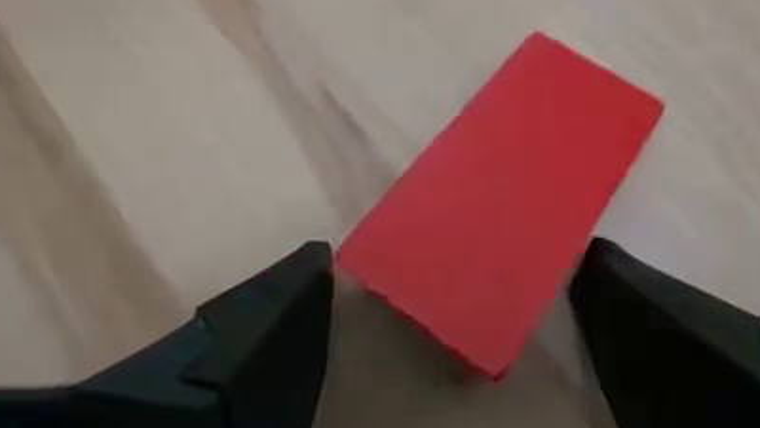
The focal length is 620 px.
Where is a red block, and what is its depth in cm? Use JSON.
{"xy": [468, 242], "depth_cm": 9.2}
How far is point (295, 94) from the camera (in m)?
0.12
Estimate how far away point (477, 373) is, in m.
0.10
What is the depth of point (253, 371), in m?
0.06
